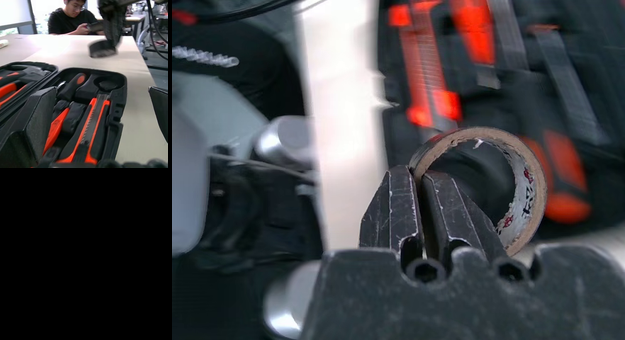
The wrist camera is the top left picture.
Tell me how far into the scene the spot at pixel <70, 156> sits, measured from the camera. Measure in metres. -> 0.136 metres
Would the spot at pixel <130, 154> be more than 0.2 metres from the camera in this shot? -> no
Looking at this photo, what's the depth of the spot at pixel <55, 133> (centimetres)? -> 15.9 centimetres
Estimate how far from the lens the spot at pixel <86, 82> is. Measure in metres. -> 0.253 metres
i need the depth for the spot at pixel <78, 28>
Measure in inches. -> 38.0 inches
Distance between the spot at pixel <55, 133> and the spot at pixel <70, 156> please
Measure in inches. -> 1.3 inches
